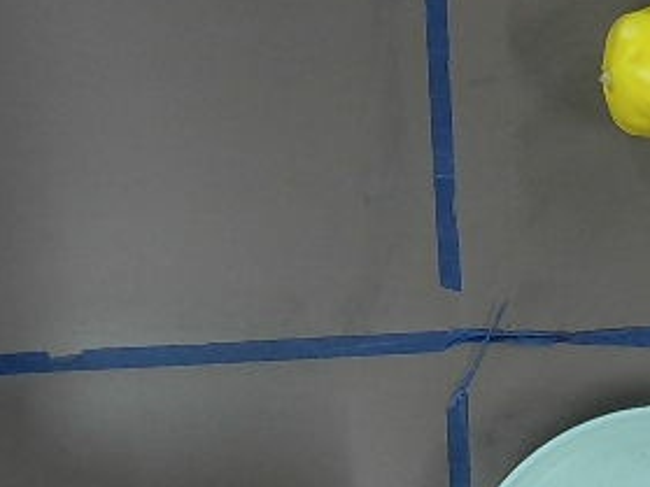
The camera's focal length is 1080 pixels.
### How long would a straight line from pixel [269, 276] to pixel [189, 443] be, in cm? Tell me briefly.
Estimated: 8.7 centimeters.

### Looking at this photo, what's the depth of pixel [474, 143], in cm? Tell me briefly.
Looks like 49.3 centimeters.

### Distance of pixel [189, 443] from the lens, in cm? Answer in a sentence.
Pixel [189, 443] sits about 51.0 centimeters away.

